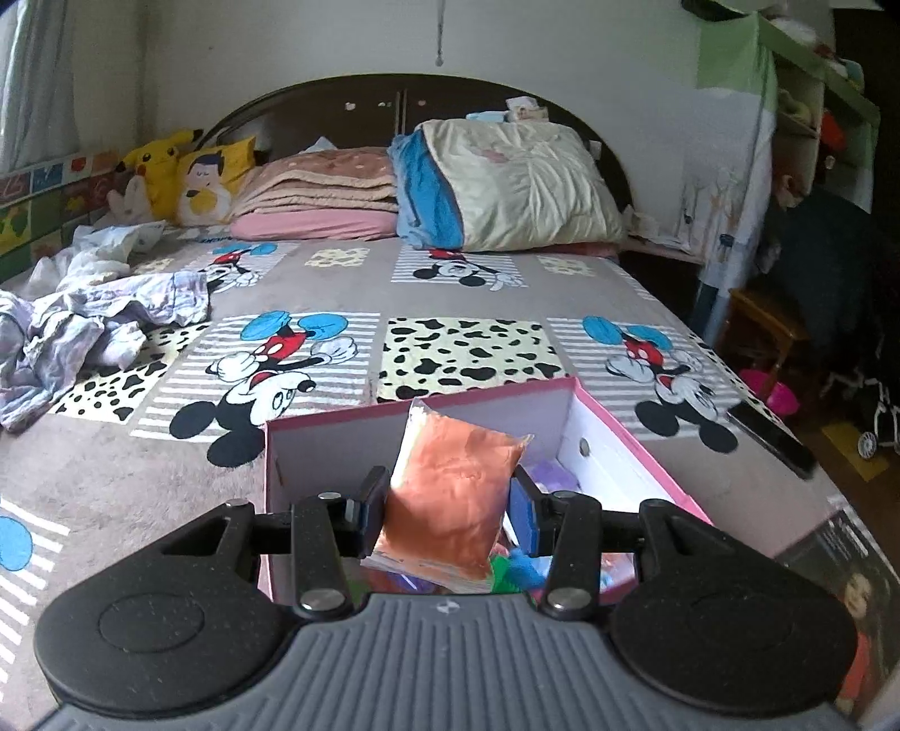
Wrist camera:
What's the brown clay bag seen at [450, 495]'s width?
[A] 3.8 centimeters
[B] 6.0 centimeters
A
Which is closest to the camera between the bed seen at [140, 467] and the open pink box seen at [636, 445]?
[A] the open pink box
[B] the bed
A
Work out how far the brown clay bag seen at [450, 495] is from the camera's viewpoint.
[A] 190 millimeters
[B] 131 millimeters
B
